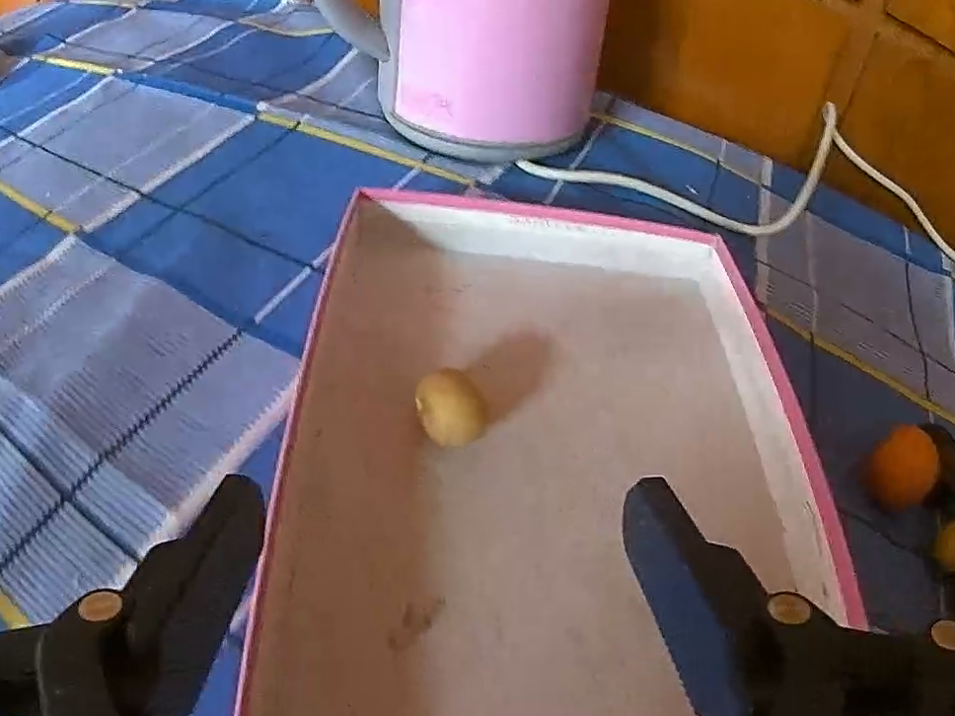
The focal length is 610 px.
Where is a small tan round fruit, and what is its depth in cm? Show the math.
Location: (449, 405)
Endpoints: (432, 372), (467, 443)
Size in pixels = √((467 - 432)² + (443 - 372)²) = 79 px
Real size ≈ 2.8 cm
Depth = focal length × real size / size in pixels = 610 × 2.8 / 79 = 21.6 cm
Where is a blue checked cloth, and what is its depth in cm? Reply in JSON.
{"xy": [38, 316], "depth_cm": 23.9}
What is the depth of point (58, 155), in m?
0.345
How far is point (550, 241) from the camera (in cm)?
28.7
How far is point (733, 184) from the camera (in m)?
0.387
